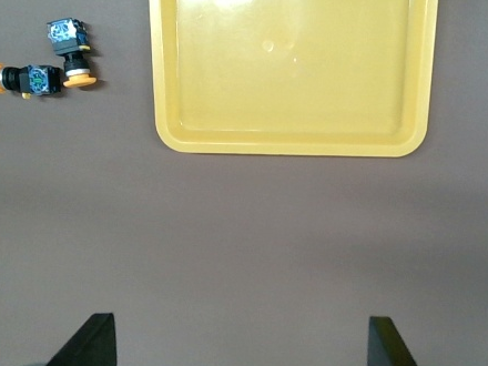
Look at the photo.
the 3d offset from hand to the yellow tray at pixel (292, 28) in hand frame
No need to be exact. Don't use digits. Right by four centimetres / up by nineteen centimetres / forward by thirty-nine centimetres.
